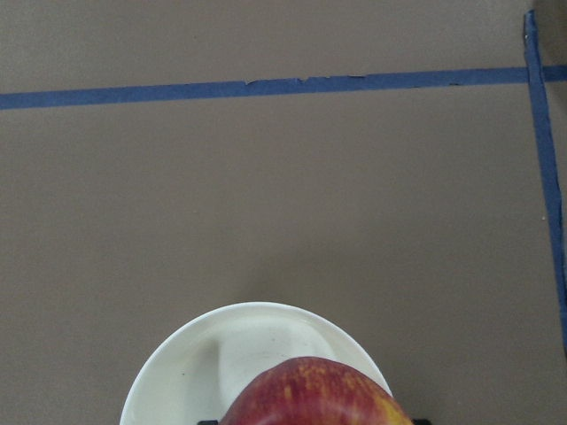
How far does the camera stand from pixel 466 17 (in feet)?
0.794

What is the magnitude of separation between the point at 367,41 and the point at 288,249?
130mm

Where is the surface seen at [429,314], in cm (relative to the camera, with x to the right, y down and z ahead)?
(7.8, 5.4, 22.1)

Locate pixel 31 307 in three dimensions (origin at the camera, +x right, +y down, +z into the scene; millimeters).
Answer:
(-141, 52, 229)

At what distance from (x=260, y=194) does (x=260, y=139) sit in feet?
0.105

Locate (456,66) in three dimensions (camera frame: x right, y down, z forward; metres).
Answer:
(0.100, -0.086, 0.238)

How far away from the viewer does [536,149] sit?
0.231 metres

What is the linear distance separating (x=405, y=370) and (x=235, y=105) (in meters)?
0.174

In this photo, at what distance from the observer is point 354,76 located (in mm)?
239

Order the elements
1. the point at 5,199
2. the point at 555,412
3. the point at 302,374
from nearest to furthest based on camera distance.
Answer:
the point at 302,374
the point at 555,412
the point at 5,199

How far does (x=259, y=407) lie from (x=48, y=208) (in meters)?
0.177

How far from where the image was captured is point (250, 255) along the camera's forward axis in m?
0.228

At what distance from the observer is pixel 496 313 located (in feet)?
0.724

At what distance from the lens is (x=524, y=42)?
23.9cm

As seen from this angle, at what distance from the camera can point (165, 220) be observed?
23.2 cm

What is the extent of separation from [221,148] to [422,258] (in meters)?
0.128

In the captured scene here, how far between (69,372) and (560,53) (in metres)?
0.332

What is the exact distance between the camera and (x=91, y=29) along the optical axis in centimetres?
24.7

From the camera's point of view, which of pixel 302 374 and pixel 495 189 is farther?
pixel 495 189

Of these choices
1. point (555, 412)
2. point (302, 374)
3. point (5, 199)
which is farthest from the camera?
point (5, 199)

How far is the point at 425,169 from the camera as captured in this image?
0.231 metres

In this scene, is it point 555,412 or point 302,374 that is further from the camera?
point 555,412

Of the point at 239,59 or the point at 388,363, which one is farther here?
the point at 239,59
